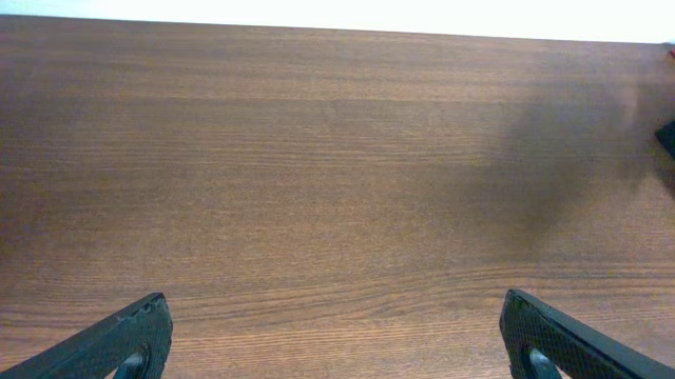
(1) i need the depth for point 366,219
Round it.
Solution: 0.37 m
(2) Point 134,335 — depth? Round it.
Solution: 0.08 m
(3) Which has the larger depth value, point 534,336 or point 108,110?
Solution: point 108,110
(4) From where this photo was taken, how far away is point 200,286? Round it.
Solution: 0.32 m
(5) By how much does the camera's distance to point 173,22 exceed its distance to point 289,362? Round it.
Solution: 0.20 m
